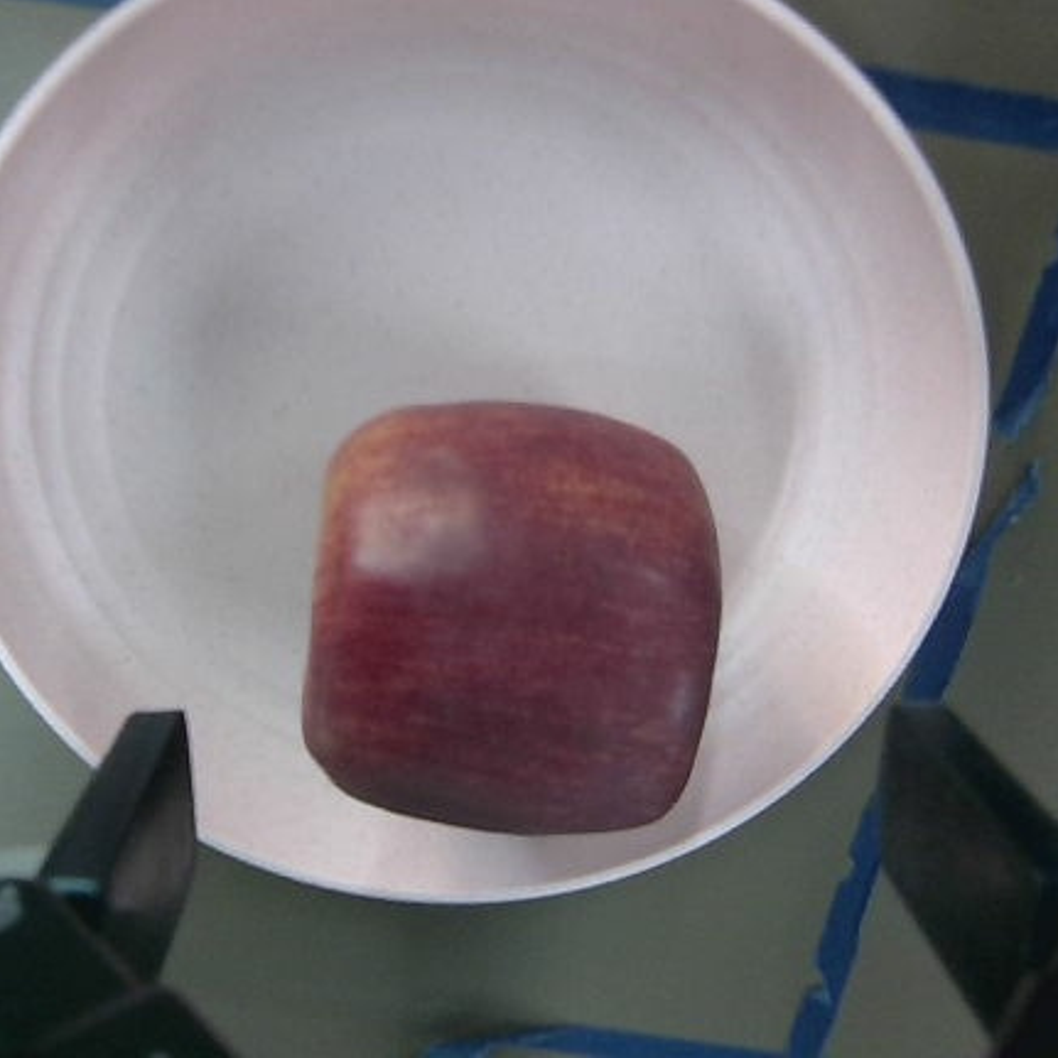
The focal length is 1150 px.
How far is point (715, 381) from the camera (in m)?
0.231
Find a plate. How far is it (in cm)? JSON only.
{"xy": [433, 148], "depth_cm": 21.7}
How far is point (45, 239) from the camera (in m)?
0.213
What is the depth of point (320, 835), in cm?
24.8
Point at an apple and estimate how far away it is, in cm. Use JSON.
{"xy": [514, 622], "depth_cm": 16.9}
